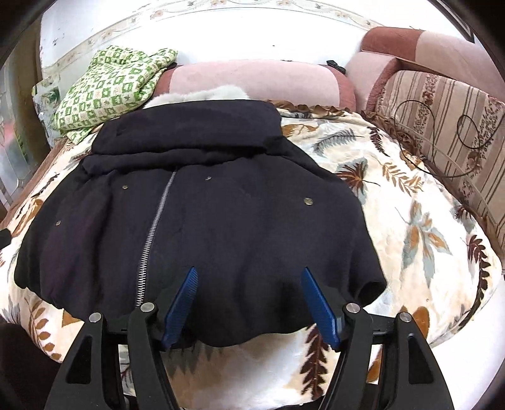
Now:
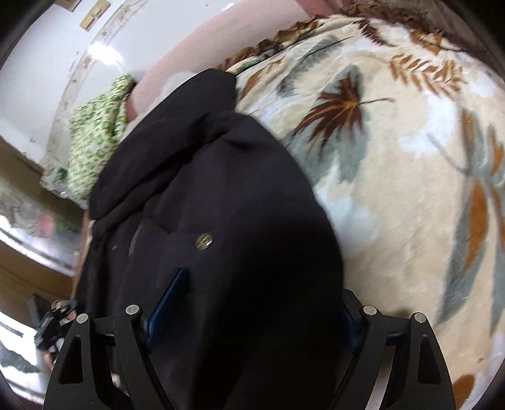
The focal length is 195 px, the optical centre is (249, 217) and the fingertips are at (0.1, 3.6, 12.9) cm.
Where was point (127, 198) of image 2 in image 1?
[167, 152]
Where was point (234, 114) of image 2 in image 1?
[299, 149]
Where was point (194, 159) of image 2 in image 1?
[256, 159]
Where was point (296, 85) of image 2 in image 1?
[325, 152]
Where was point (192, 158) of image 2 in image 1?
[253, 157]
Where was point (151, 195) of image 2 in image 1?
[197, 163]
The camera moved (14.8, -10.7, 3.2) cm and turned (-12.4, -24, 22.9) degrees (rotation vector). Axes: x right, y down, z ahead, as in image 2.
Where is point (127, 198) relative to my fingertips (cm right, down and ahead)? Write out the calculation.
Match in image 1: (167, 152)
Lens distortion: too large to triangulate
Estimated depth ≈ 28.2 cm
Right of the camera ≈ -20.6 cm
Down from the camera ≈ -3.2 cm
From the fingertips = (right, down, depth) - fingertips = (-20.6, -3.2, 28.2) - (0.1, 3.6, 12.9) = (-20.7, -6.8, 15.3) cm
Is that point where the fingertips would close? no
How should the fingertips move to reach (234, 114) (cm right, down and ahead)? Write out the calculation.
Match in image 1: (299, 149)
Lens distortion: large, but it has little effect on this depth
With the camera's turn undone = (299, 149) rotated by (12.4, 24, -22.9) degrees = (360, 37)
Disparity in x = 360 - 234 = 126 px
Pixels from centre = 360 - 249 = 111 px
Depth = (focal length × move right - pixels from centre × move ahead) / disparity = (195 × 14.8 - 111 × 3.2) / 126 = (2886 - 355.2) / 126 = 2530.8 / 126 = 20.1 cm
Right of the camera ≈ -1.7 cm
Down from the camera ≈ -11.7 cm
From the fingertips = (right, down, depth) - fingertips = (-1.7, -11.7, 20.1) - (0.1, 3.6, 12.9) = (-1.8, -15.3, 7.2) cm
Is that point where the fingertips would close? no
